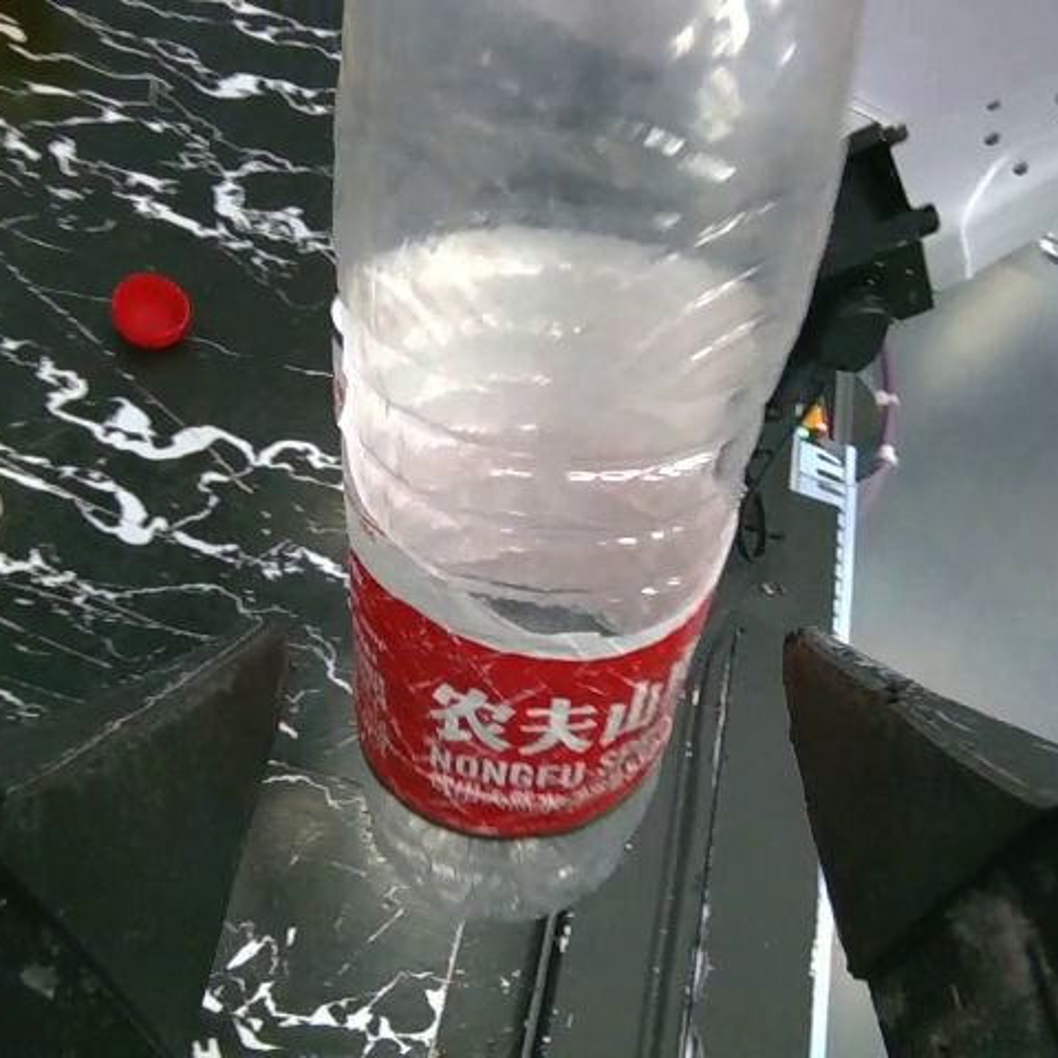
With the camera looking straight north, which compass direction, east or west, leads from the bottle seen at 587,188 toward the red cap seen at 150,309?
west
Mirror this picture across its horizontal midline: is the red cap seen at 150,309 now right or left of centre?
left
